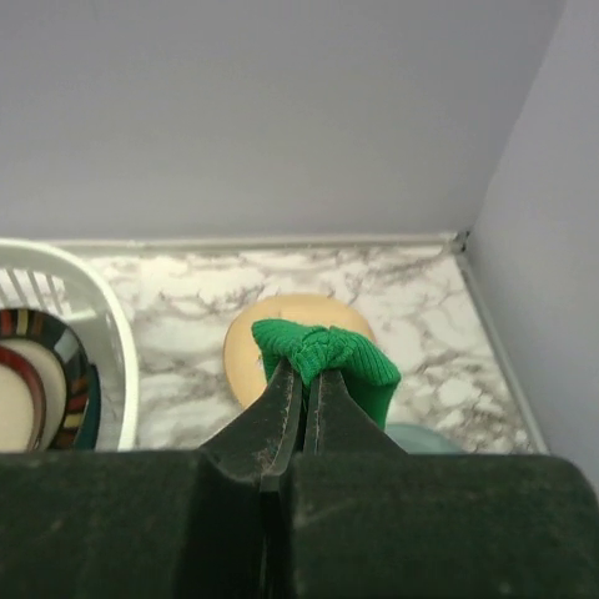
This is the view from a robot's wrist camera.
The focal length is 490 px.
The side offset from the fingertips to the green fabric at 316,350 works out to 0.2 centimetres to the right.
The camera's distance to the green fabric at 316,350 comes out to 12.4 centimetres.
